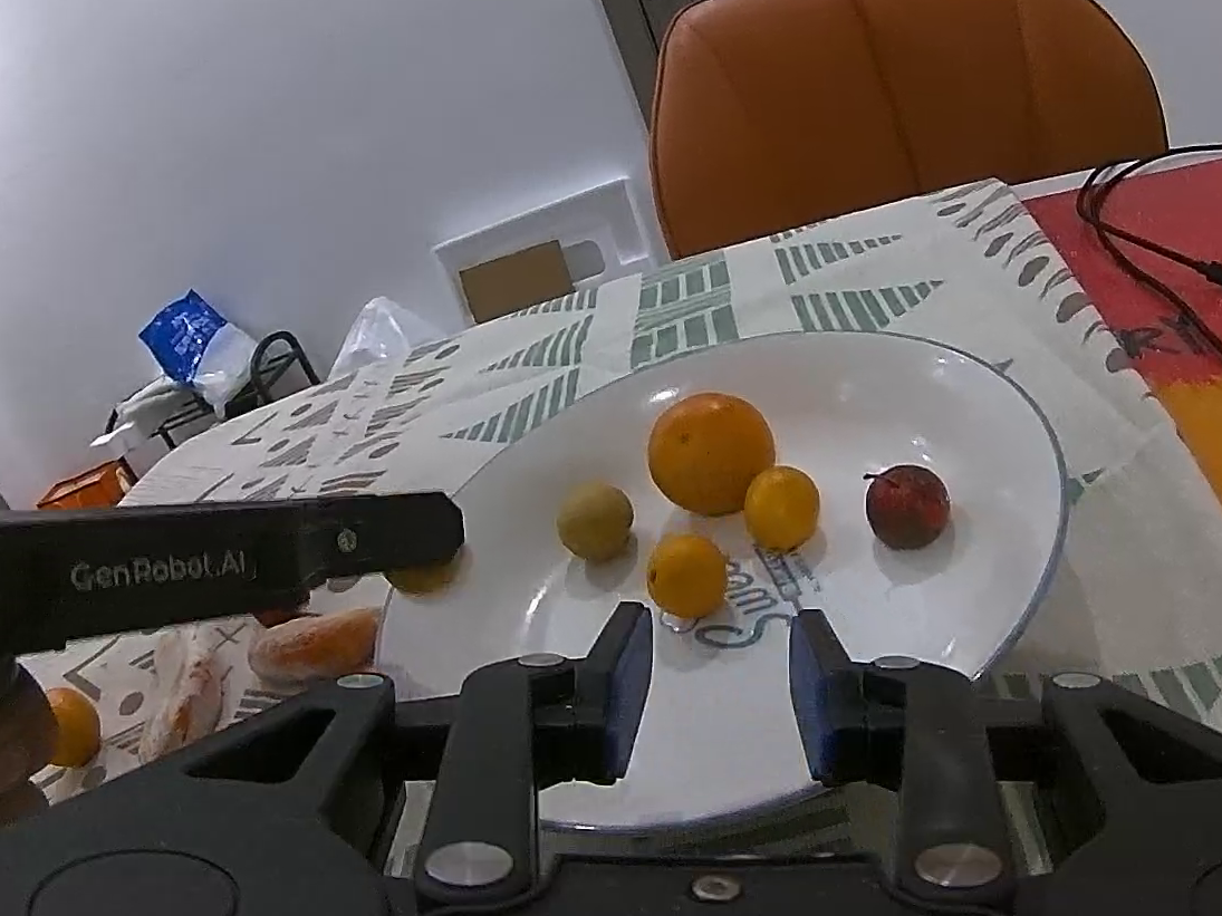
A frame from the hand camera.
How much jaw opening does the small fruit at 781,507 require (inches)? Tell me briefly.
For the small fruit at 781,507, the width is 0.9 in.
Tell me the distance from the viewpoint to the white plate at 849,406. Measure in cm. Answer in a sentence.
Relative to the camera, the white plate at 849,406 sits at a depth of 28.7 cm.
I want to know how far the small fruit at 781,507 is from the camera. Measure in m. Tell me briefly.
The small fruit at 781,507 sits 0.255 m from the camera.
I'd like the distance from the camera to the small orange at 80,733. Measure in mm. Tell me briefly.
The small orange at 80,733 sits 273 mm from the camera.
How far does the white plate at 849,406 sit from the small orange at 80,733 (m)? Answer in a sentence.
The distance separating the small orange at 80,733 and the white plate at 849,406 is roughly 0.361 m.
